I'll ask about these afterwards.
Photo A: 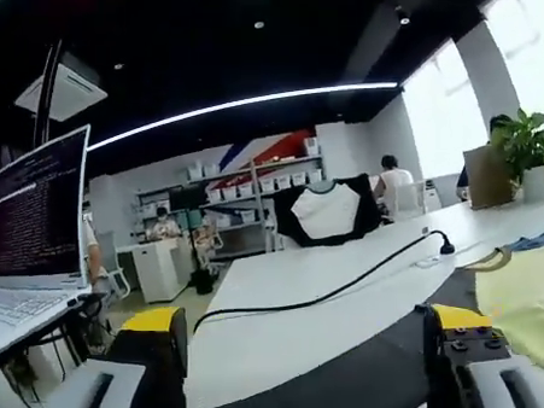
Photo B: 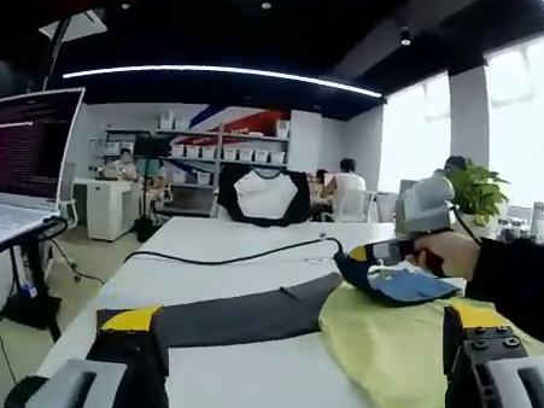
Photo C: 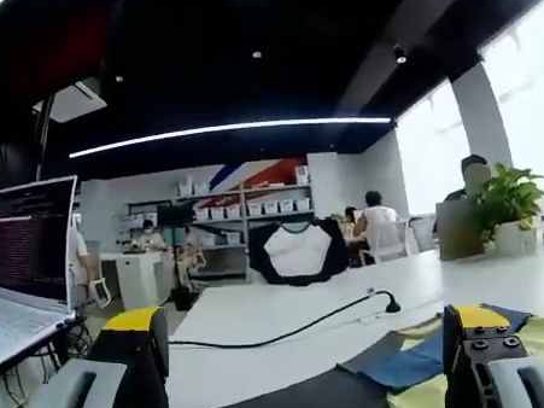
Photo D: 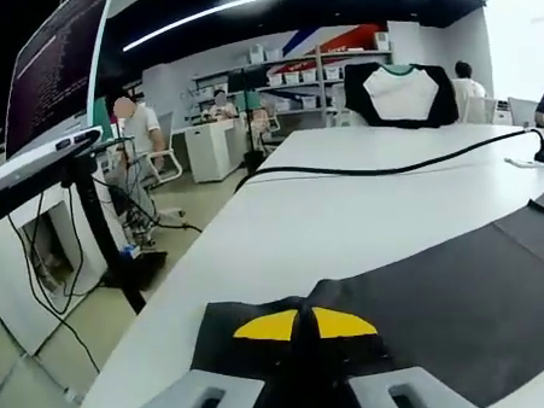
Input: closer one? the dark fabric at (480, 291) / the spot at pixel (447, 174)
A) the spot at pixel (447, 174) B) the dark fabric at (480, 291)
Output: B) the dark fabric at (480, 291)
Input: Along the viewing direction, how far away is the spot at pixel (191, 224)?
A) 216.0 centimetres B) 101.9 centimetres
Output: A) 216.0 centimetres
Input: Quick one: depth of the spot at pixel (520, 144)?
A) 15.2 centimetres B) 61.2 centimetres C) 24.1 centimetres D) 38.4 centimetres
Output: D) 38.4 centimetres
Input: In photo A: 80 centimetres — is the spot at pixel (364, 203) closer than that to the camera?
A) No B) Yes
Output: A) No
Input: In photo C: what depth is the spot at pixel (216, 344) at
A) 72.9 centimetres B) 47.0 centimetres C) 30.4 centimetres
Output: B) 47.0 centimetres
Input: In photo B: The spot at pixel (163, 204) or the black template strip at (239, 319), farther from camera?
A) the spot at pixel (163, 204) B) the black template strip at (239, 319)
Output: A) the spot at pixel (163, 204)
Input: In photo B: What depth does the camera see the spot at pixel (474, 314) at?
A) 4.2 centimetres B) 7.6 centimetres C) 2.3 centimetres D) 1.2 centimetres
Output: B) 7.6 centimetres
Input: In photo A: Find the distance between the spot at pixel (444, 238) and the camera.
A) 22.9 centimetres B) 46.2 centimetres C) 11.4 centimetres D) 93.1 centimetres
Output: B) 46.2 centimetres
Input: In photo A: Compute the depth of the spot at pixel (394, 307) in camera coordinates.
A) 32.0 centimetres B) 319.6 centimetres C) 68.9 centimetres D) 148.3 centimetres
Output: A) 32.0 centimetres
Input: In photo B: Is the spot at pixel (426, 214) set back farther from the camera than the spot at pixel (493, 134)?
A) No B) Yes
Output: A) No
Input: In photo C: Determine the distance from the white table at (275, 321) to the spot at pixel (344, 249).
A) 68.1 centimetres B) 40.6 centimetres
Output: A) 68.1 centimetres
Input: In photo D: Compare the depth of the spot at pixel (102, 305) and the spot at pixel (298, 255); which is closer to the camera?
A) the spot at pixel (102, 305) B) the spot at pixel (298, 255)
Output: B) the spot at pixel (298, 255)
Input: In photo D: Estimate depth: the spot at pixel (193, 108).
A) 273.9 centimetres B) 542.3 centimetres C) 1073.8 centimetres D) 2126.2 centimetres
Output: B) 542.3 centimetres
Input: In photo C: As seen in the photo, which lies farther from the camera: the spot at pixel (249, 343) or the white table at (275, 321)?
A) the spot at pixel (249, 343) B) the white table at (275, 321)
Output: B) the white table at (275, 321)
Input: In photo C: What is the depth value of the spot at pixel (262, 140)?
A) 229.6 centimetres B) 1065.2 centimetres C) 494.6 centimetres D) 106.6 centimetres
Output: C) 494.6 centimetres
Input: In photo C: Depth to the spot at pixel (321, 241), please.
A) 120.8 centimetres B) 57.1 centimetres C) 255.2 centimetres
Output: A) 120.8 centimetres
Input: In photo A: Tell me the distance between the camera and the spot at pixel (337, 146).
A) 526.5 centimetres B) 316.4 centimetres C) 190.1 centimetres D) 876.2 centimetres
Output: A) 526.5 centimetres
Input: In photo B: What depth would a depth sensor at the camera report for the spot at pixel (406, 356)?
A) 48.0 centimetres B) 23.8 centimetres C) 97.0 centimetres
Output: B) 23.8 centimetres
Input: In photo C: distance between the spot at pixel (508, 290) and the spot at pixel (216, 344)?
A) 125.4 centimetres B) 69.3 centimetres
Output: B) 69.3 centimetres
